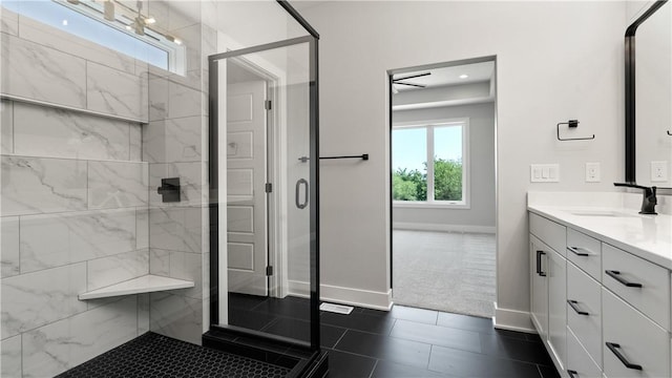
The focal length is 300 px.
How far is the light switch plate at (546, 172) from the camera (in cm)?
210.2
